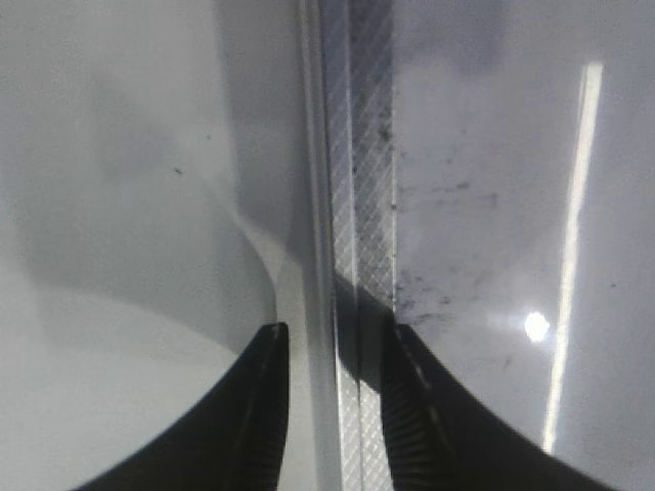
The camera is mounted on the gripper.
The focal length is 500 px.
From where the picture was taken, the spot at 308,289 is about 12.2 centimeters away.
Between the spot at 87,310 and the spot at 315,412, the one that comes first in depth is the spot at 87,310.
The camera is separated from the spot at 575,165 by 11.9 centimeters.
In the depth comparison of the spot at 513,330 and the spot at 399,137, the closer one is the spot at 399,137.
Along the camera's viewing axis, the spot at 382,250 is 11.2 centimeters out.
